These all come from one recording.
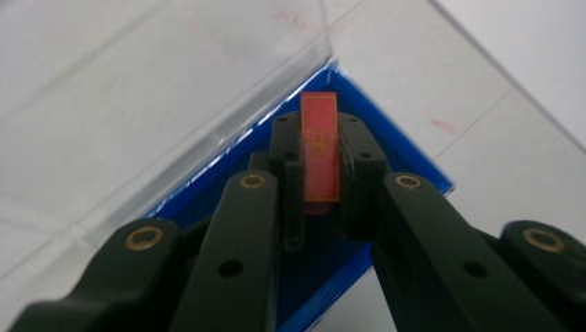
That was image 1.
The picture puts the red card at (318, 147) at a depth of 10 cm.
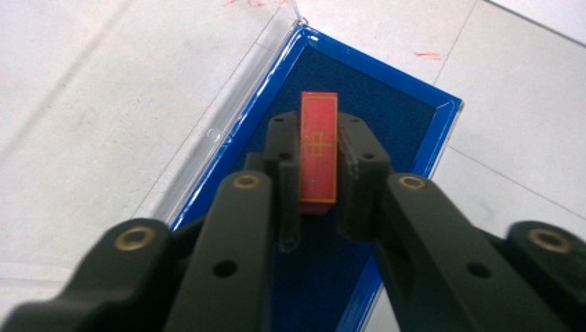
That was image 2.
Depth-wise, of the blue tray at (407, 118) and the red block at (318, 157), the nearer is the red block.
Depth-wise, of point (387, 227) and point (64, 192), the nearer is point (387, 227).
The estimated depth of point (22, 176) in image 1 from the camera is 15 cm.
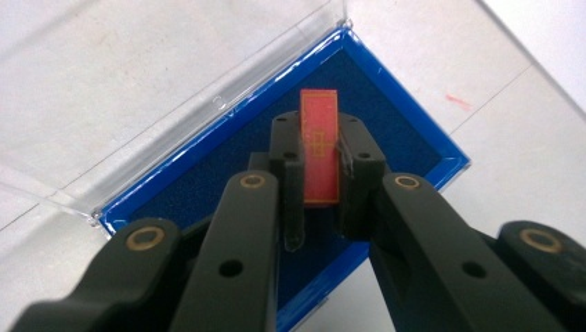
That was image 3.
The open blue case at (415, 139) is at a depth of 13 cm.
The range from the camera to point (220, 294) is 5 cm.
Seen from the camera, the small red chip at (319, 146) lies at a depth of 10 cm.
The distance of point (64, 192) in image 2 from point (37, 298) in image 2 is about 4 cm.
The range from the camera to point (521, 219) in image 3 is 14 cm.
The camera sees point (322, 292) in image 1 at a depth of 13 cm.
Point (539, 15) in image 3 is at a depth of 16 cm.
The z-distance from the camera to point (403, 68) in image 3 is 15 cm.
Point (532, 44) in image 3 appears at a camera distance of 16 cm.
